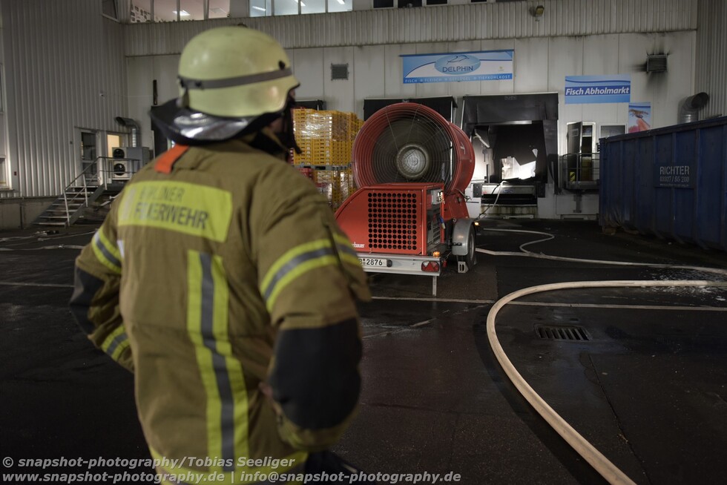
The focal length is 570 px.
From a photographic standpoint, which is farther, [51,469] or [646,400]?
[646,400]

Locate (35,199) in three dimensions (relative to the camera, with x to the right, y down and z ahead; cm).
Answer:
(-1030, -136, 1806)

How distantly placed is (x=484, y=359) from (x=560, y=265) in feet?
18.0

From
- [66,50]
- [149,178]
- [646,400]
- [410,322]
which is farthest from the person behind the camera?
[66,50]

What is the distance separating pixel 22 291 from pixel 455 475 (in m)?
7.49

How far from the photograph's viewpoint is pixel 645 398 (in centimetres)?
420

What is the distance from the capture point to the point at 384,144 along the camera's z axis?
29.0ft

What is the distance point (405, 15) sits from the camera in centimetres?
2070

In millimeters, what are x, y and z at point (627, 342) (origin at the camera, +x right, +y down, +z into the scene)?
(2571, 973, 5602)

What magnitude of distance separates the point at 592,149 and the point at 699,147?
8569 millimetres

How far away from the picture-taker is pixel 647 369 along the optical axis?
482 centimetres

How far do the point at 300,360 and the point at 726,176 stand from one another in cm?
1119

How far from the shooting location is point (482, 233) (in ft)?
52.0

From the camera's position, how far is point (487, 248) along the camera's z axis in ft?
41.5

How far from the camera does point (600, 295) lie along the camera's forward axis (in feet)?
25.3

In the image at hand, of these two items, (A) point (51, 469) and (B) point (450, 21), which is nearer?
(A) point (51, 469)

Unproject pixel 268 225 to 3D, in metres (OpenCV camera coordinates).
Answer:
(-0.22, -0.04, 1.31)

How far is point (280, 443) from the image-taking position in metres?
1.47

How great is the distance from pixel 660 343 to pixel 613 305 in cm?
164

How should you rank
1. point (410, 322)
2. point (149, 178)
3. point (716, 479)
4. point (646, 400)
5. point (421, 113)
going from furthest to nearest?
point (421, 113) > point (410, 322) > point (646, 400) > point (716, 479) > point (149, 178)

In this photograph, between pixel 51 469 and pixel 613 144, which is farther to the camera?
pixel 613 144

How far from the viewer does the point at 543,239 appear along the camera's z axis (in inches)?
559

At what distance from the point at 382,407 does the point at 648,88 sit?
747 inches
